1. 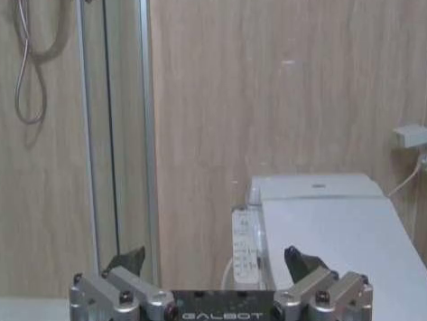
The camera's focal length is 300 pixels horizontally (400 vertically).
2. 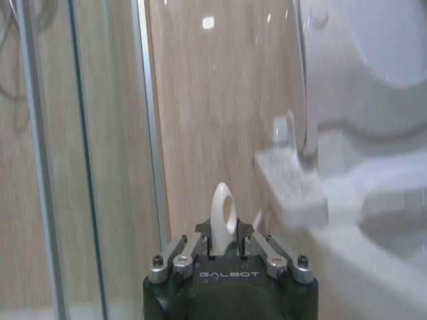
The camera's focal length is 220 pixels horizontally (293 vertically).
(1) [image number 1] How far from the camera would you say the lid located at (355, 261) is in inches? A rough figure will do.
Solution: The lid located at (355, 261) appears at a camera distance of 28 inches.
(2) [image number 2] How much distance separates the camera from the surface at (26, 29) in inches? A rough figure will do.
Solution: The estimated depth of the surface at (26, 29) from the camera is 12 inches.
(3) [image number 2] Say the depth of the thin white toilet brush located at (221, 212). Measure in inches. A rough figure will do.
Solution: Looking through the camera, the thin white toilet brush located at (221, 212) is about 7 inches away.
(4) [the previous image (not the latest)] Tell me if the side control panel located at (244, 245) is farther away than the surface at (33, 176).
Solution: No
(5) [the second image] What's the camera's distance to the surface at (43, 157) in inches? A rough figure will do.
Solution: Along the camera's viewing axis, the surface at (43, 157) is 13 inches out.
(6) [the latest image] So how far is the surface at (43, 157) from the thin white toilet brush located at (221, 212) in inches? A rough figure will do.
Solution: Measured in 3D, the distance from the surface at (43, 157) to the thin white toilet brush located at (221, 212) is 12 inches.
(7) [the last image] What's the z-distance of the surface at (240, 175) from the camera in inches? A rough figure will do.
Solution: The scene depth at the surface at (240, 175) is 30 inches.
